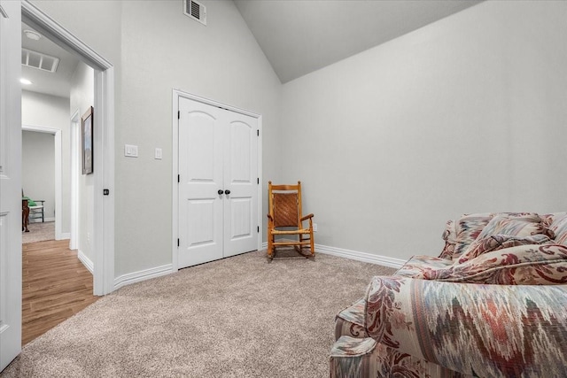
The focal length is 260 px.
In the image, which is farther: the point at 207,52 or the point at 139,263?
the point at 207,52

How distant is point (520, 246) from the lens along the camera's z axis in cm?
64

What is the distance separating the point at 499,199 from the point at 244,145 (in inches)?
113

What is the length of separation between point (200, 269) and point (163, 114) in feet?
5.65

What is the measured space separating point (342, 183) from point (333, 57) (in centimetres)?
166

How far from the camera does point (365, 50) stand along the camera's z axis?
3133 millimetres

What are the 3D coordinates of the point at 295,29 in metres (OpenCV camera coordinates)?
(0.16, -2.08, 3.36)

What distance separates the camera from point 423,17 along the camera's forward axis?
8.63 ft

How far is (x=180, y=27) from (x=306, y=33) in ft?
5.04

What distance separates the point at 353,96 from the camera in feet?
10.7

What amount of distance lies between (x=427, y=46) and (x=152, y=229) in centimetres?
340

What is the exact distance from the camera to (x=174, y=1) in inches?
110

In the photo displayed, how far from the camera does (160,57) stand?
106 inches

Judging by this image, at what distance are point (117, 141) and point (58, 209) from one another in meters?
3.62

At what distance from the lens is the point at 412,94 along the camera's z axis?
2777mm

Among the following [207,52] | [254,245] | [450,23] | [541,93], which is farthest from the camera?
[254,245]

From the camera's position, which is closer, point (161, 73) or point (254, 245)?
point (161, 73)

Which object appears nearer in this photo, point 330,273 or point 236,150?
point 330,273

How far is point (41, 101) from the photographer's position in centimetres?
501

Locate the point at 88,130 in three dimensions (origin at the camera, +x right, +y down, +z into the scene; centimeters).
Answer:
(-223, -67, 294)

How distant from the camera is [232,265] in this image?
3.01 m

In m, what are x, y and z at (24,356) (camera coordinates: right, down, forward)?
(-1.39, 0.90, 1.39)

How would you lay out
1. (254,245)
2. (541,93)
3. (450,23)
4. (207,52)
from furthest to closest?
1. (254,245)
2. (207,52)
3. (450,23)
4. (541,93)
